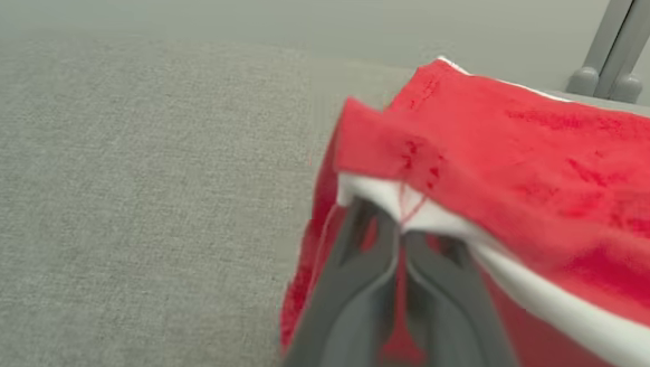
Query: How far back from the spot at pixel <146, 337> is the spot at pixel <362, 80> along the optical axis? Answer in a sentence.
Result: How much farther the spot at pixel <362, 80> is than the spot at pixel <146, 337> from the camera: 167 millimeters.
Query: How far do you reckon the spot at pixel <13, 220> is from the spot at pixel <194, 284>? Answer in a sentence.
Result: The spot at pixel <13, 220> and the spot at pixel <194, 284> sit about 90 millimeters from each other.
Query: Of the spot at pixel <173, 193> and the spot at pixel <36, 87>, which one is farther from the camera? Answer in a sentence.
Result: Between the spot at pixel <36, 87> and the spot at pixel <173, 193>, the more distant from the lens is the spot at pixel <36, 87>.
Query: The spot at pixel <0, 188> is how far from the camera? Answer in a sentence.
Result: From where the picture was taken, the spot at pixel <0, 188> is about 270 millimeters away.
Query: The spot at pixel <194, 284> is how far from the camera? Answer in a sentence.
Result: The camera's distance to the spot at pixel <194, 284> comes out to 233 millimeters.
